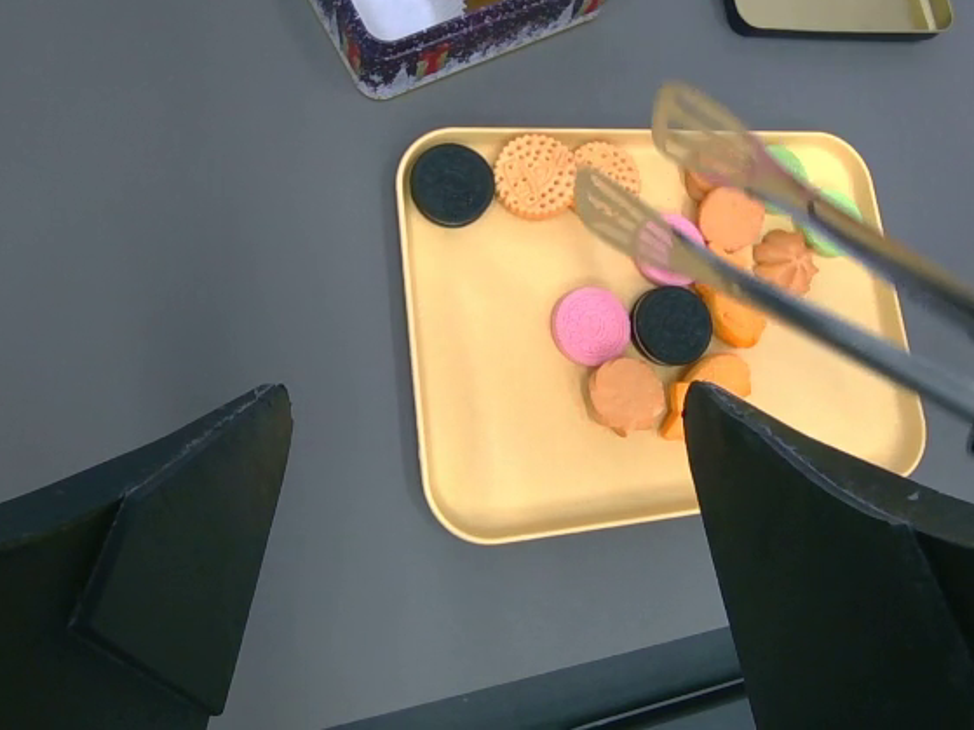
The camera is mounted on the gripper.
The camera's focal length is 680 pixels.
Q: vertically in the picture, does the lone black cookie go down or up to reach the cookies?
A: down
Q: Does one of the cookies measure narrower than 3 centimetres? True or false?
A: false
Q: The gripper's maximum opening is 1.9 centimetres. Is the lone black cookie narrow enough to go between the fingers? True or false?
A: false
